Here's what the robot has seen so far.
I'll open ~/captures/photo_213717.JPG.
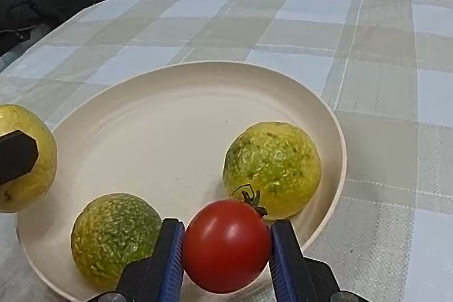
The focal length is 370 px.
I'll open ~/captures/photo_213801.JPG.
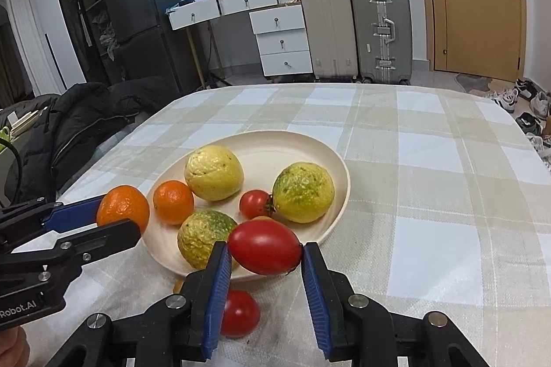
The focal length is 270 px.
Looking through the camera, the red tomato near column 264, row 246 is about 106 millimeters away.
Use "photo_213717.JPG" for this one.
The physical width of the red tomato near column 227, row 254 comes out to 28 millimeters.
